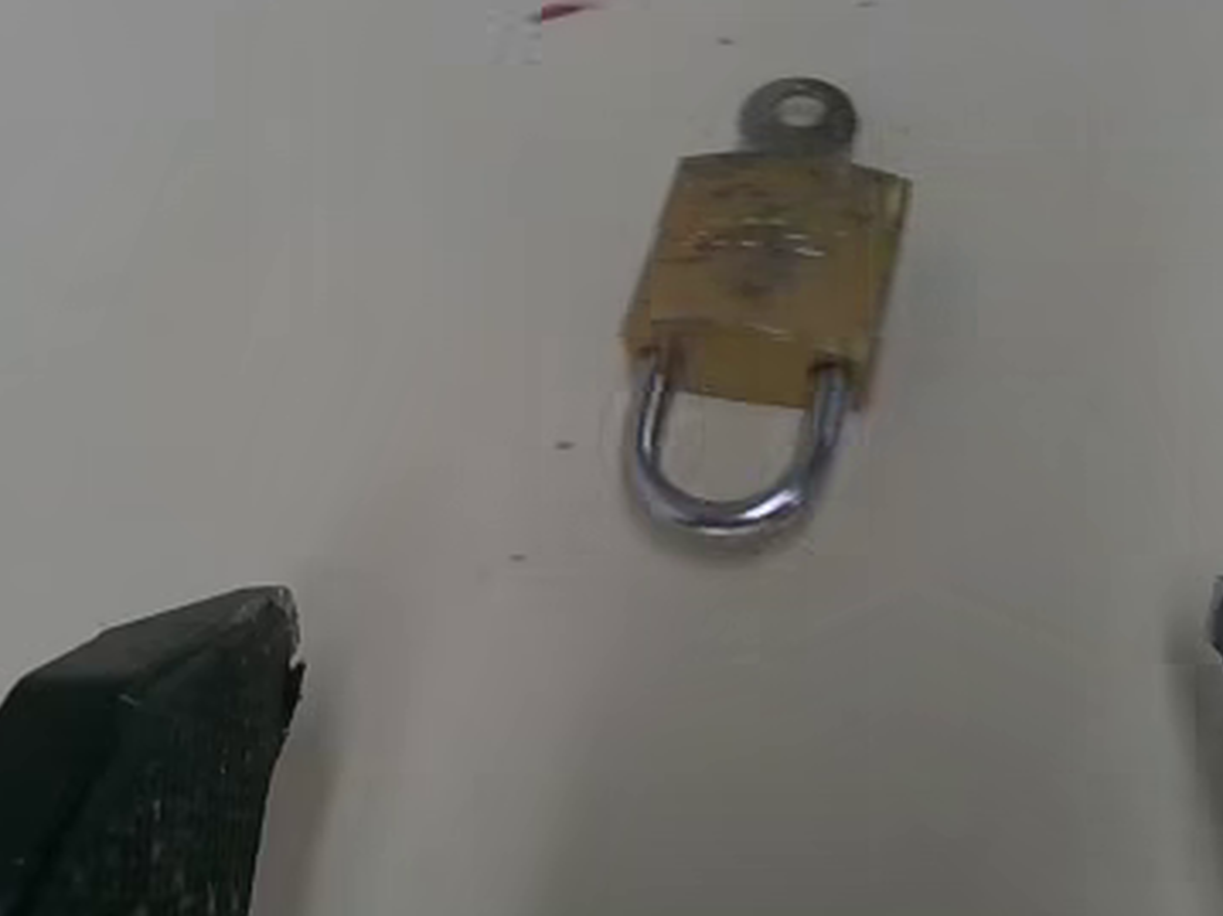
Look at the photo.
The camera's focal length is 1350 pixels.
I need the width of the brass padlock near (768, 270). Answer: 2.3 cm
